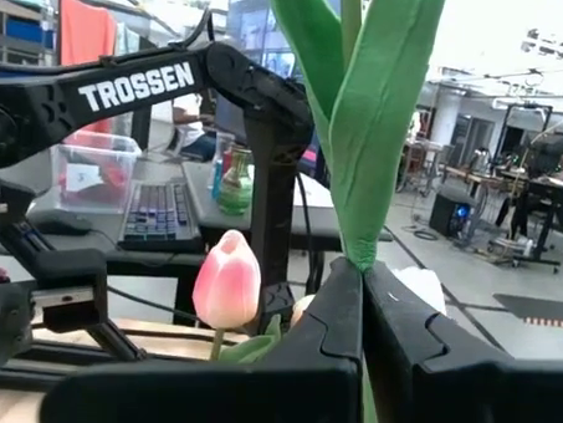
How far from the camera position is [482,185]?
4.986 meters

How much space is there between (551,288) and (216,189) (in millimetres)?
4211

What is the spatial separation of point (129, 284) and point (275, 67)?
58.7 centimetres

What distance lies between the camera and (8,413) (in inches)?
18.80

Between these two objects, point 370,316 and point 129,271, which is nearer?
point 370,316

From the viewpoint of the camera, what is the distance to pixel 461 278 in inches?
147.26

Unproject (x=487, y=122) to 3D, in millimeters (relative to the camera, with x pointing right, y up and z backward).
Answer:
(2889, 1245, -5334)

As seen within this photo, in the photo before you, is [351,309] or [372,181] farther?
[372,181]

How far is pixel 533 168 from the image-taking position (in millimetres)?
4262

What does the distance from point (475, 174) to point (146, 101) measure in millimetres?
5475

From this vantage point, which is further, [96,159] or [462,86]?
[462,86]

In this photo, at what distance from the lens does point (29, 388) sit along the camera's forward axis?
1.677 ft

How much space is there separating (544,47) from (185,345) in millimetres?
5798

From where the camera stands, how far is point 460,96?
5.492 meters

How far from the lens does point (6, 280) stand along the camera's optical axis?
0.893 ft

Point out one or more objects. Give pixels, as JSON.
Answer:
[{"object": "green stem", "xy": [368, 123]}]

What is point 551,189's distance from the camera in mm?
4215

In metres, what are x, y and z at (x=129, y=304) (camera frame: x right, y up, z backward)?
(-0.272, -0.168, -0.752)
